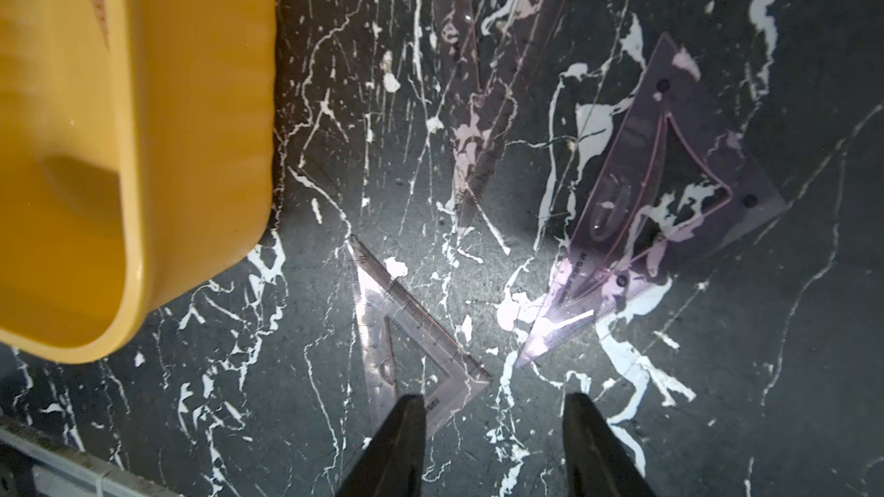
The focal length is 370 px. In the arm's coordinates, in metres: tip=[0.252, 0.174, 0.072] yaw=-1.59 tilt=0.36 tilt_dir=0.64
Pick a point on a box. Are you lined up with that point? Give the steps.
Box: pixel (199, 37)
Spot straight below the gripper: (531, 304)
Offset right in the image ≈ -0.099 m
Offset up in the image ≈ 0.092 m
Image right, in the arm's axes = (cos(yaw), sin(yaw)) = (cos(-1.59), sin(-1.59)) = (-0.019, -1.000)
Image up, in the arm's axes = (-sin(yaw), cos(yaw)) = (1.000, -0.019)
Move = offset right × image right + offset up × image up = -0.099 × (-0.019, -1.000) + 0.092 × (1.000, -0.019) = (0.094, 0.097) m
Goal = tip + move = (0.252, 0.174) + (0.094, 0.097) = (0.346, 0.271) m
Length of the move = √(0.094² + 0.097²) = 0.135 m
Lined up (within 0.02 m)? 0.135 ≥ 0.02, so no
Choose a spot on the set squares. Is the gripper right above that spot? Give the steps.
Set squares: pixel (710, 136)
Spot straight below the gripper: (531, 304)
Offset right in the image ≈ 0.061 m
Offset up in the image ≈ 0.065 m
Image right, in the arm's axes = (cos(yaw), sin(yaw)) = (cos(-1.59), sin(-1.59)) = (-0.019, -1.000)
Image up, in the arm's axes = (-sin(yaw), cos(yaw)) = (1.000, -0.019)
Move = offset right × image right + offset up × image up = 0.061 × (-0.019, -1.000) + 0.065 × (1.000, -0.019) = (0.064, -0.062) m
Goal = tip + move = (0.252, 0.174) + (0.064, -0.062) = (0.316, 0.112) m
Length of the move = √(0.064² + (-0.062)²) = 0.089 m
Lined up (within 0.02 m)? 0.089 ≥ 0.02, so no
